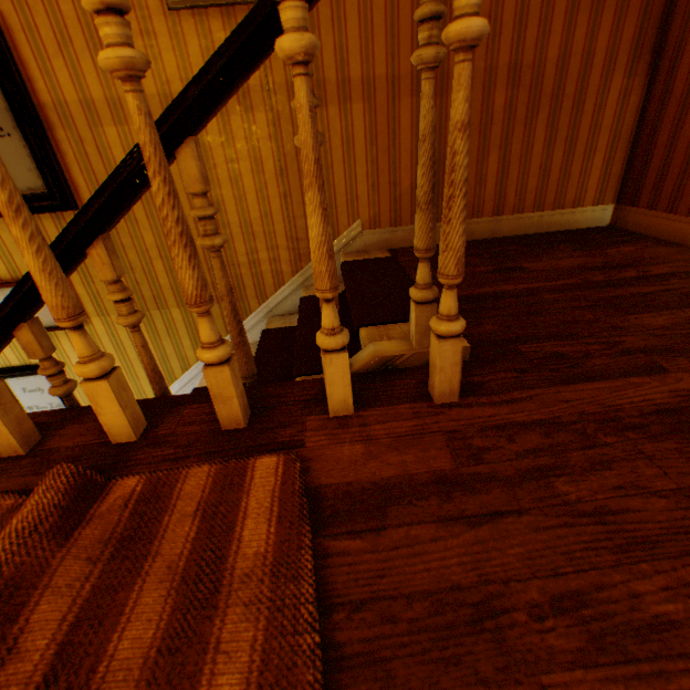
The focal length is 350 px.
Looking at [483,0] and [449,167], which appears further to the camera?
[483,0]

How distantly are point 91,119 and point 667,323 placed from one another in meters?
3.35

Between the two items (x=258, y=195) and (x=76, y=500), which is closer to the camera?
(x=76, y=500)

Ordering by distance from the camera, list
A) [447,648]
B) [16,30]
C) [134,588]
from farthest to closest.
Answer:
1. [16,30]
2. [134,588]
3. [447,648]

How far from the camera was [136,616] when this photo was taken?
65 cm

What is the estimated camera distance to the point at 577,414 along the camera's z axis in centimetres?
104

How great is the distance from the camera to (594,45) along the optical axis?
2.30 m

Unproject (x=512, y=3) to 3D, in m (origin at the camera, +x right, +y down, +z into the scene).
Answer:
(1.02, -2.08, 2.17)

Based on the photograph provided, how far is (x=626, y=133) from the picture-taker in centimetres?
256

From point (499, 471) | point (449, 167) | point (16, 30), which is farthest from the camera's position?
point (16, 30)

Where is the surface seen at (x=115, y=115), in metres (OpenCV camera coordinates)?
(-1.46, -1.46, 2.29)

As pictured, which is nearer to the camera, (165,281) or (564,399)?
(564,399)

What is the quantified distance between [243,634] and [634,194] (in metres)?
3.46

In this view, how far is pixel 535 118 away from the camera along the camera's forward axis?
2.47 metres

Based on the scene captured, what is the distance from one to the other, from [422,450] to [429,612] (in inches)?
15.4

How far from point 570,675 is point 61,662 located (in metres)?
0.83

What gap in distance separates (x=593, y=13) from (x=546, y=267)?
64.3 inches

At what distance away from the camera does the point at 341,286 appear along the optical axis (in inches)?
112

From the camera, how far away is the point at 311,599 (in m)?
0.65

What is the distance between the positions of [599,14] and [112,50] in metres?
2.98

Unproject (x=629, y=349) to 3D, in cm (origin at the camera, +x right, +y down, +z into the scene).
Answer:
(106, 2, 130)

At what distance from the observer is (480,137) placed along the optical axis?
8.21 ft

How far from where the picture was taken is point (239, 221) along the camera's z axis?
8.69ft
